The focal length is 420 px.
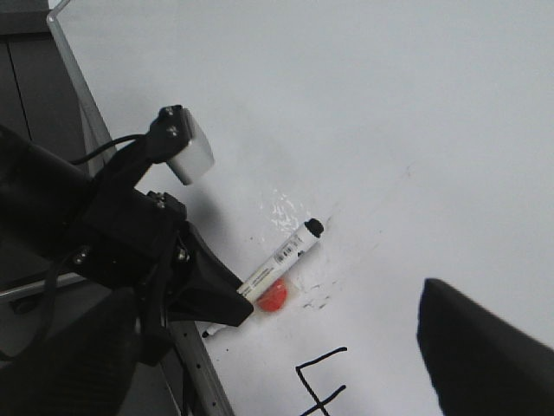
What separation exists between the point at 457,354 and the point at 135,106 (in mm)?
499

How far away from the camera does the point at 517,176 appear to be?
277mm

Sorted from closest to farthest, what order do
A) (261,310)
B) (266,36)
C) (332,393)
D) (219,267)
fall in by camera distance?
(332,393) → (219,267) → (261,310) → (266,36)

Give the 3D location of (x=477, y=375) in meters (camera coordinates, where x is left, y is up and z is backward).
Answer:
(-0.040, -0.036, -0.087)

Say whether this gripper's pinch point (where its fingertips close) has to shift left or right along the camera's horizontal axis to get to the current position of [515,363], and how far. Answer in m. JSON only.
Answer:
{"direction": "right", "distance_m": 0.040}

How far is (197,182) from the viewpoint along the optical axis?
42.1 cm

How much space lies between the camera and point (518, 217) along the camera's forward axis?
0.269 meters

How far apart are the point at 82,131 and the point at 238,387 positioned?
81.6cm

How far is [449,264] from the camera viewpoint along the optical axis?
0.916 feet

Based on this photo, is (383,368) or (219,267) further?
(219,267)

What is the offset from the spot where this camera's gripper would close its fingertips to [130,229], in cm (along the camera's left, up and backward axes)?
(9.1, 1.4, -13.7)

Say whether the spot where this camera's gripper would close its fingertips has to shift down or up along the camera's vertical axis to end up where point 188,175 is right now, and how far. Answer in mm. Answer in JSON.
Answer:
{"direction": "up", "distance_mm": 45}

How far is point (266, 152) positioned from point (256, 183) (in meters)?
0.030

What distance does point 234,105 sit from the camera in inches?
17.06

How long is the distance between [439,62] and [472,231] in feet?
0.451

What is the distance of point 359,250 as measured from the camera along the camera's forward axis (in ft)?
1.027

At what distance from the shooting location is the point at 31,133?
899 mm

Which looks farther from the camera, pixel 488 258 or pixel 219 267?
pixel 219 267

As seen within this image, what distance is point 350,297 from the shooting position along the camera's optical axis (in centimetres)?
30.4

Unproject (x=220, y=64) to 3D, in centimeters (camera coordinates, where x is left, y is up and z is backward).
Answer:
(6.6, 14.8, -46.7)

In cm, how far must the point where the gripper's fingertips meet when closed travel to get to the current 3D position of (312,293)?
20.7

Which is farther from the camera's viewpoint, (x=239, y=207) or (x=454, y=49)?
(x=239, y=207)

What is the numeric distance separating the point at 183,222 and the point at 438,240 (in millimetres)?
173

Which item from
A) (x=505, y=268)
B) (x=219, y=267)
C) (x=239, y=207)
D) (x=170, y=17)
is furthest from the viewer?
(x=170, y=17)

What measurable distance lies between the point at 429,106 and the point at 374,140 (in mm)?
48

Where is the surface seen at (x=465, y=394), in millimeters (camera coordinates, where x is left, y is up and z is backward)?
(-40, -42, -92)

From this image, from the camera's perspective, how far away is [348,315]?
0.300m
